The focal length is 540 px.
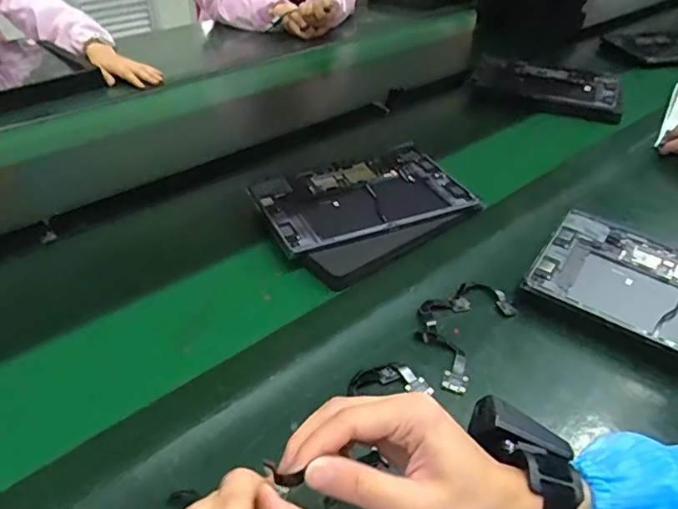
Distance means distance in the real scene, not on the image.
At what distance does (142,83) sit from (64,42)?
0.23 m

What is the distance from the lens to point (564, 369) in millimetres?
502

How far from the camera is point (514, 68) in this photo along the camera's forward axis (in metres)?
1.00

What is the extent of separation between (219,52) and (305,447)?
127.9 cm

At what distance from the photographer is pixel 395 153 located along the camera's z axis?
76.0cm

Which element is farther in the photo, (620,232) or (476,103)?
(476,103)

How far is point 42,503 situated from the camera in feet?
1.28

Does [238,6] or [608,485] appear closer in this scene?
[608,485]

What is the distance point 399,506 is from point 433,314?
0.883ft

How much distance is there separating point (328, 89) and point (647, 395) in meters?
1.05

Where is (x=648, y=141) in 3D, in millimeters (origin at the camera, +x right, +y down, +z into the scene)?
(428, -156, 752)

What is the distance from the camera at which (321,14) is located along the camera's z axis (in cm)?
116.8

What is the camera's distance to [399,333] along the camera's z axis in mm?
533

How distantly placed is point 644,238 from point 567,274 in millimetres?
115

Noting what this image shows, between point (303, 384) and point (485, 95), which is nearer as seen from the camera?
point (303, 384)

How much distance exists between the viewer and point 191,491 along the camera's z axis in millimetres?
402

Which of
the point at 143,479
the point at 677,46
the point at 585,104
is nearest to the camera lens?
the point at 143,479

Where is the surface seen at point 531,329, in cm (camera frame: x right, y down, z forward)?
(18.8, 7.3, 53.3)

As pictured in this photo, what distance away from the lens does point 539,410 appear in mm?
472

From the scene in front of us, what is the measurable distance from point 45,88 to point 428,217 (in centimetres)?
74.6

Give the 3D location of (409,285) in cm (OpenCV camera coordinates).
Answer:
(7.6, 3.4, 59.4)

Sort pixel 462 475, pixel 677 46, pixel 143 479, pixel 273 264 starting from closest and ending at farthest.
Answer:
pixel 462 475 → pixel 143 479 → pixel 273 264 → pixel 677 46

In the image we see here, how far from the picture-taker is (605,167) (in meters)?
0.70
